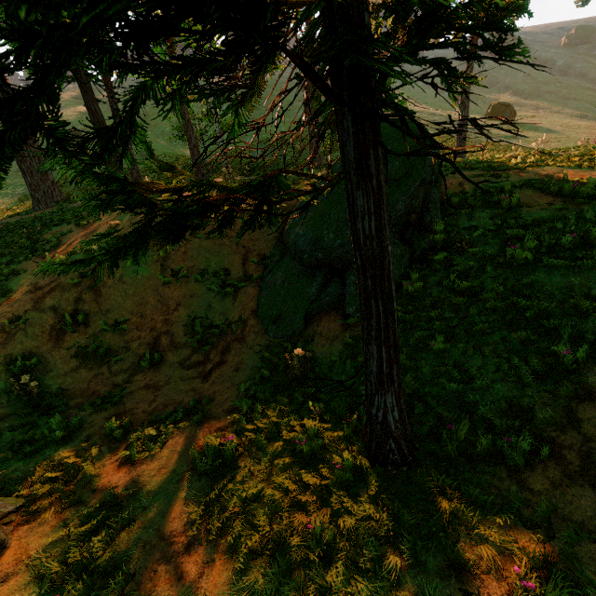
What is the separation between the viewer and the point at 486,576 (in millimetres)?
2910

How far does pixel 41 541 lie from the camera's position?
3848 millimetres

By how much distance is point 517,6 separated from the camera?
3.78 metres

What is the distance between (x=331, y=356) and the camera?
6598 mm

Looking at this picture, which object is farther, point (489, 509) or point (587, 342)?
point (587, 342)

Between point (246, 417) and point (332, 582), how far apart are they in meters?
2.97

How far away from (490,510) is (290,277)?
607 cm

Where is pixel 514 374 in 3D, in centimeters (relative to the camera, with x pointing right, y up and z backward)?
(342, -121, -471)

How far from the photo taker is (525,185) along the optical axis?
26.0ft

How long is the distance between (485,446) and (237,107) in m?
4.86

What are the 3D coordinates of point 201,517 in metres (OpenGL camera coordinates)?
(-1.26, -2.87, -3.90)

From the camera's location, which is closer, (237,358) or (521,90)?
(237,358)

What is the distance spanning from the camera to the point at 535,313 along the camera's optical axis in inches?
206

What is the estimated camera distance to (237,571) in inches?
128

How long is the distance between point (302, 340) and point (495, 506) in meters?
4.58

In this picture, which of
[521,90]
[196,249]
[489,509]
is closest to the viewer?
[489,509]

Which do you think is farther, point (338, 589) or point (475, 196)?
point (475, 196)

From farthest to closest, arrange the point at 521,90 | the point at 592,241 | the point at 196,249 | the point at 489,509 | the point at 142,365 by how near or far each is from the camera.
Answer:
1. the point at 521,90
2. the point at 196,249
3. the point at 142,365
4. the point at 592,241
5. the point at 489,509

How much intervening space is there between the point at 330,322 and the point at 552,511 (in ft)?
15.8

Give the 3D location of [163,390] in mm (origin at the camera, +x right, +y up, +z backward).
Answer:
(-3122, -2150, -6914)

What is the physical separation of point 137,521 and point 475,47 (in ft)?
23.7

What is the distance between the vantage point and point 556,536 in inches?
121

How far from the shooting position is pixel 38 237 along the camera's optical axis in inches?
492
